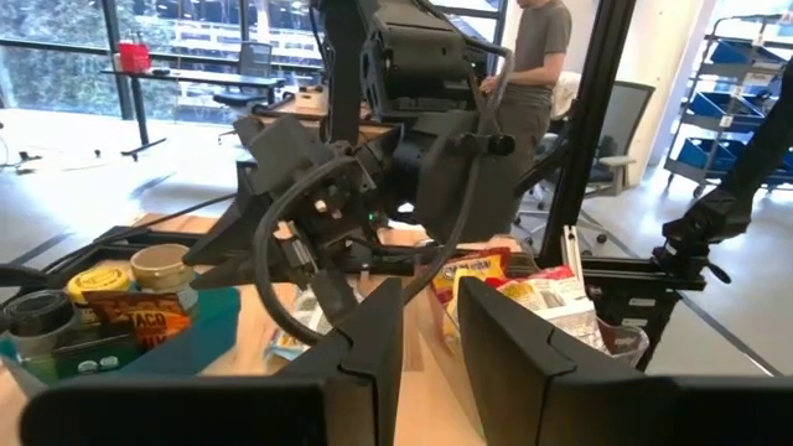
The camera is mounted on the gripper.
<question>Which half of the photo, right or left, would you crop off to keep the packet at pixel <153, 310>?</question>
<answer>Right.</answer>
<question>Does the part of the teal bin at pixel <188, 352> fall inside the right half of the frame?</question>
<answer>No.</answer>
